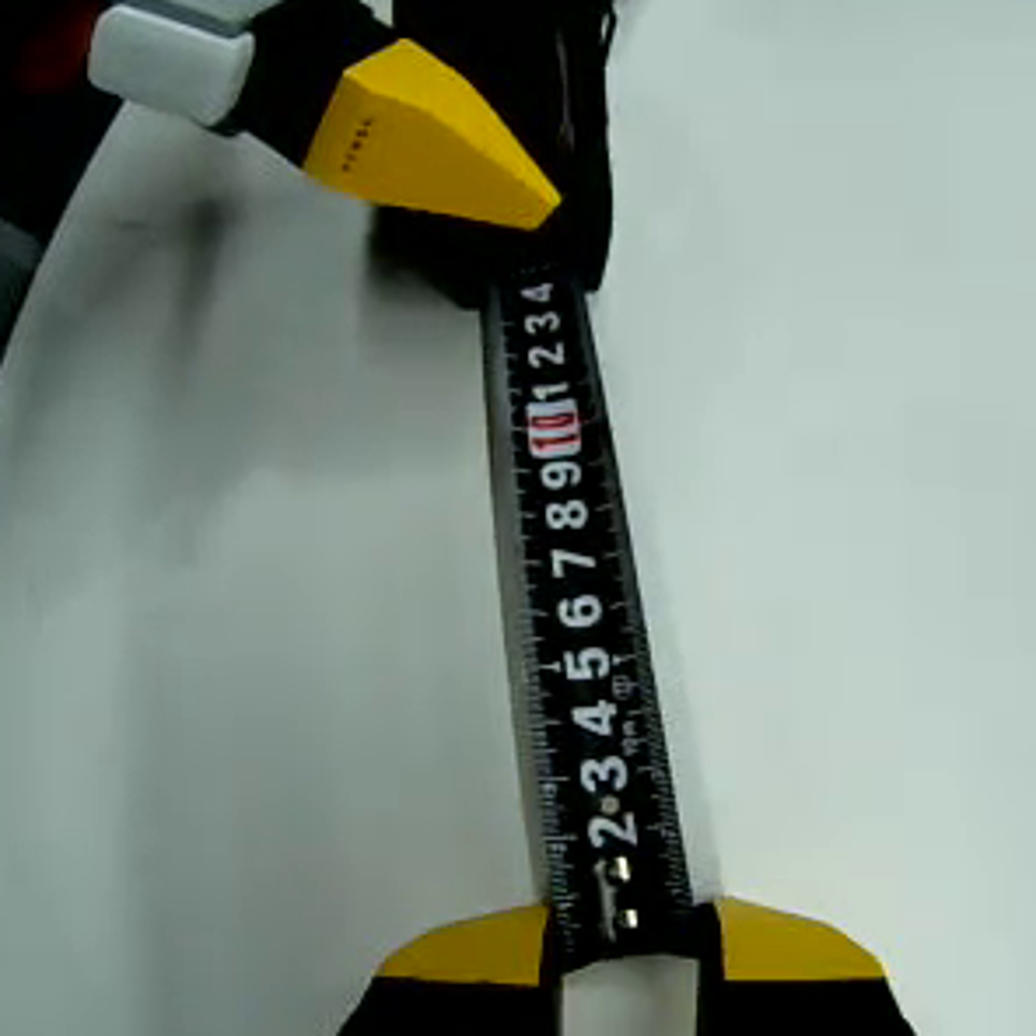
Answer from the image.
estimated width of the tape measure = 2.2 cm
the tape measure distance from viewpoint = 11.9 cm
